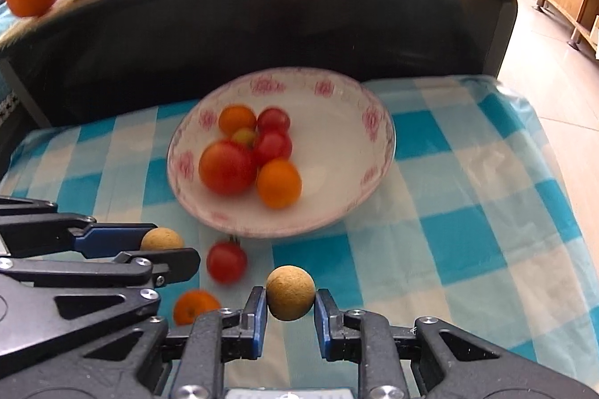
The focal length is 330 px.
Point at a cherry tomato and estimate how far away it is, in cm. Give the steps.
Position in the image: (226, 262)
Edges: (226, 240), (226, 285)
Apparent size = 285 − 240 = 45 px
Physical size ≈ 3.0 cm
Distance = focal length × physical size ÷ apparent size = 330 × 3.0 ÷ 45 = 22.0 cm
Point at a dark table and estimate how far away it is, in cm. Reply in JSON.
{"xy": [286, 7], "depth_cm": 25.2}
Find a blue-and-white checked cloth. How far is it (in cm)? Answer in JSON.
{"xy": [486, 221], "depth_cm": 21.8}
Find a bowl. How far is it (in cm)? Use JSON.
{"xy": [348, 159], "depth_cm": 25.5}
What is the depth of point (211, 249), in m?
0.22
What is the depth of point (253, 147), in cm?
25.0
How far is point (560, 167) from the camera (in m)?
0.55
